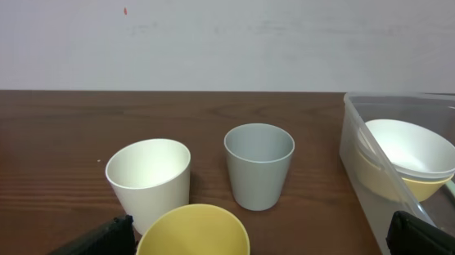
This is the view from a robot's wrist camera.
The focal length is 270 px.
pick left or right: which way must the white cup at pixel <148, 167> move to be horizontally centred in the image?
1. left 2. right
2

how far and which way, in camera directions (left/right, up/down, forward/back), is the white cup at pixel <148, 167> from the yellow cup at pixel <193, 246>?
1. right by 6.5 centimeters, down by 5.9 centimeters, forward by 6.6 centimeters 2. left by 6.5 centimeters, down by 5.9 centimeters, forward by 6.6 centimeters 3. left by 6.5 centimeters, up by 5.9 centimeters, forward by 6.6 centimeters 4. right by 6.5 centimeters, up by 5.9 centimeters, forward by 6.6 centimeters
3

